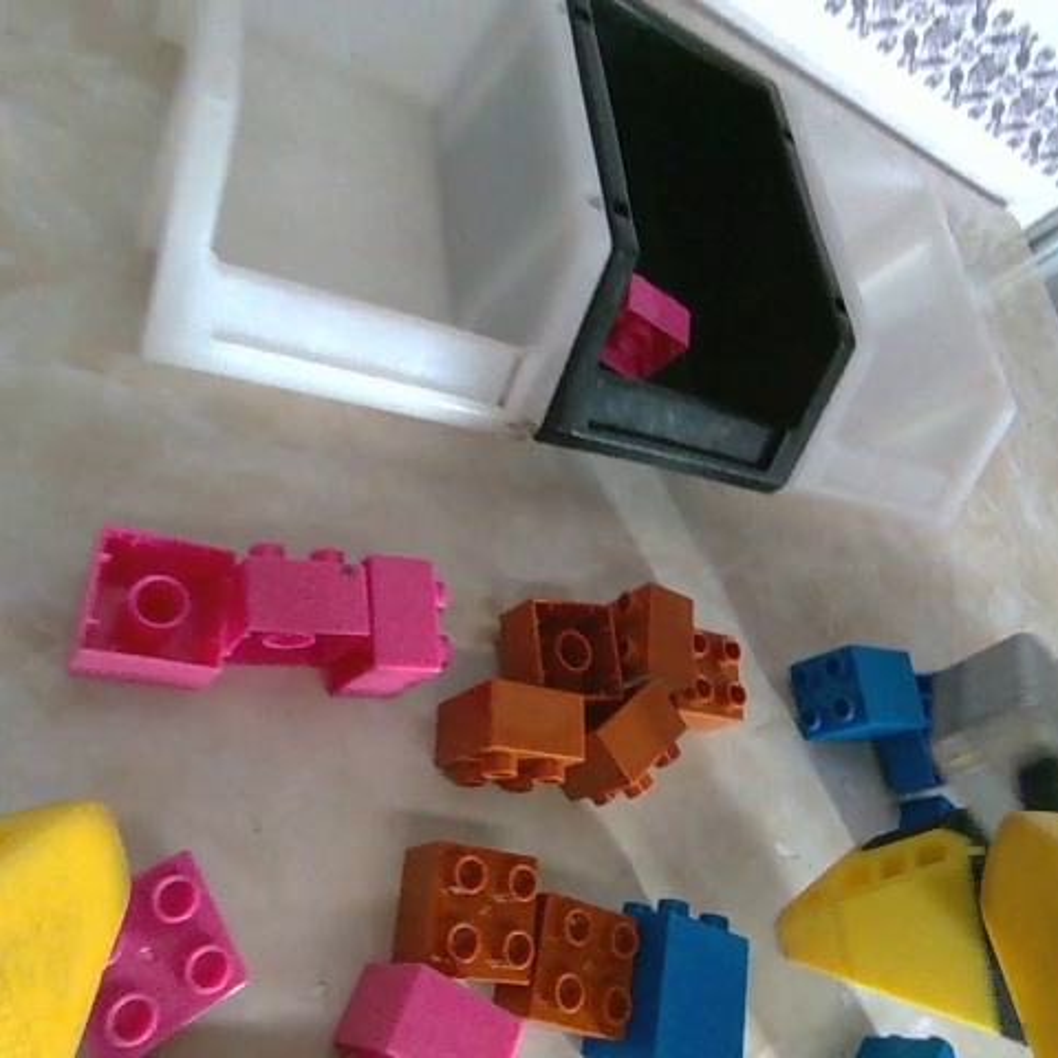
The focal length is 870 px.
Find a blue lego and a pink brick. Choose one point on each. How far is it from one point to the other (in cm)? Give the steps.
Blue lego: at (858, 693), depth ≈ 33.0 cm
Pink brick: at (408, 1012), depth ≈ 19.1 cm
Difference in the image plane ≈ 15.6 cm
Depth difference = 33.0 − 19.1 = 13.9 cm
Straight-line distance = √(difference in the image plane² + depth difference²) = √(15.6² + 13.9²) = 20.9 cm
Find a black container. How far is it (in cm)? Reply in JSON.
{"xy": [697, 155], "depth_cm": 39.5}
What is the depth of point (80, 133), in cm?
26.4
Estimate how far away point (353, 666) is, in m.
0.230
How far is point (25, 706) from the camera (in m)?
0.199
